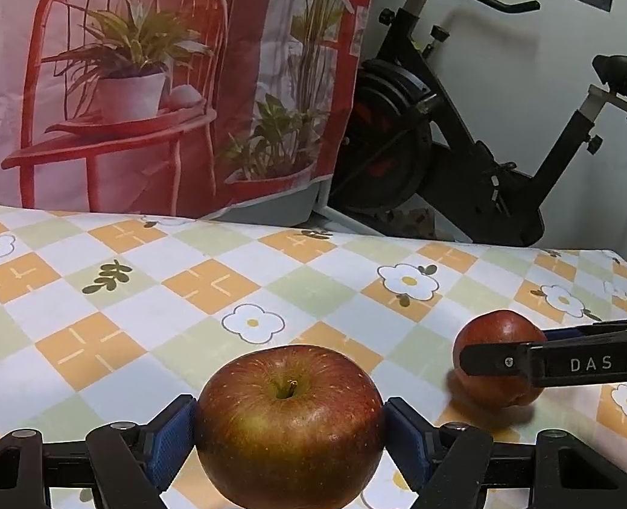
Query: As seen in the photo, which lies farther from the camera: the checked tablecloth near (68, 313) or the red-green apple near (289, 430)?
[1] the checked tablecloth
[2] the red-green apple
Result: 1
Query: I want to know how far the checked tablecloth near (68, 313) is from the printed backdrop near (116, 41).
[1] 113.2 cm
[2] 27.5 cm
[3] 55.8 cm
[4] 229.6 cm
Result: 3
Query: How far is the printed backdrop near (116, 41) from me, looking through this camera?
[1] 27.1 cm
[2] 41.8 cm
[3] 64.4 cm
Result: 3
